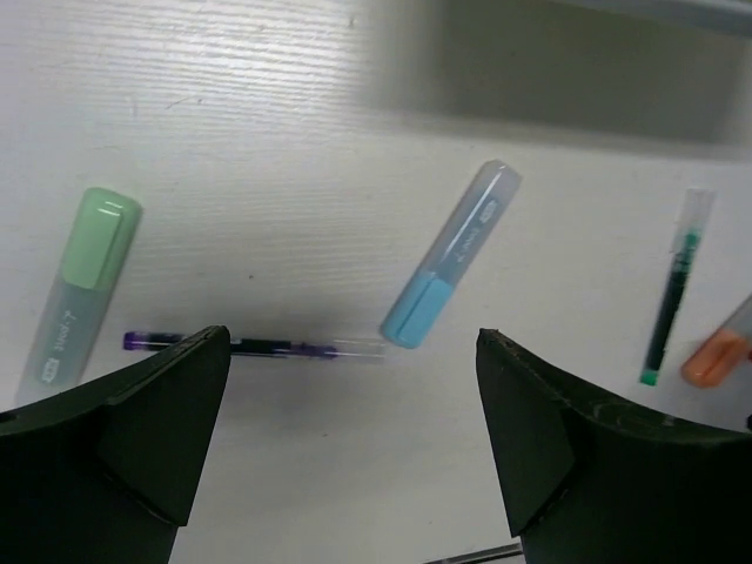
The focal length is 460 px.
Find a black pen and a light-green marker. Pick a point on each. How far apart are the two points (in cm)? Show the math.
Black pen: pixel (282, 348), depth ≈ 25.9 cm
Light-green marker: pixel (84, 293), depth ≈ 21.3 cm
Offset across the image ≈ 9.0 cm
Depth offset = 25.9 − 21.3 = 4.6 cm
Straight-line distance = √(offset across the image² + depth offset²) = √(9.0² + 4.6²) = 10.1 cm
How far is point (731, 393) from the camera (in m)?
0.367
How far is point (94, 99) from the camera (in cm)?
20.6
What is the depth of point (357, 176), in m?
0.246
